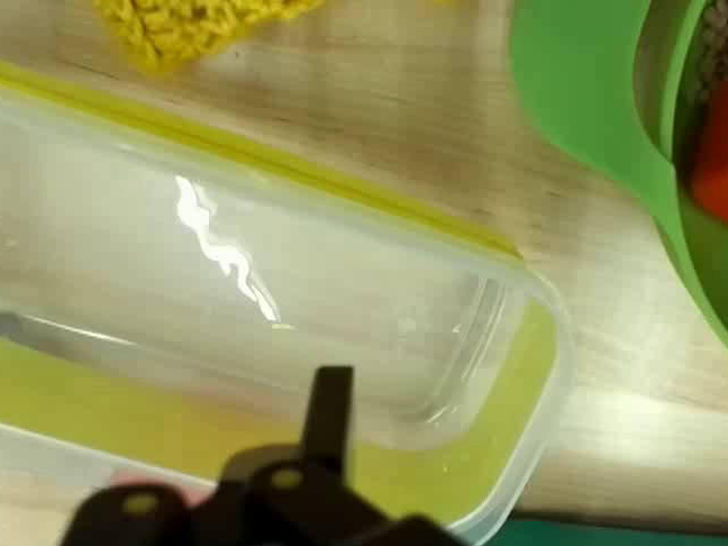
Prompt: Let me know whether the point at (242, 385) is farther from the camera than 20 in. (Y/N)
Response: N

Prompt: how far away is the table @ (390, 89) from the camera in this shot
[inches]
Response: It's roughly 11.5 in from the lens.

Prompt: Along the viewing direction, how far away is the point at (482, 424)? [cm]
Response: About 32.1 cm from the camera.

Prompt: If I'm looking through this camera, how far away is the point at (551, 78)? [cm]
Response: The point at (551, 78) sits about 20.9 cm away.

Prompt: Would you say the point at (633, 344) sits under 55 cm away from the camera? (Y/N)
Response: Y

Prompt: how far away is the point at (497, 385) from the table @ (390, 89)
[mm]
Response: The distance is about 119 mm.

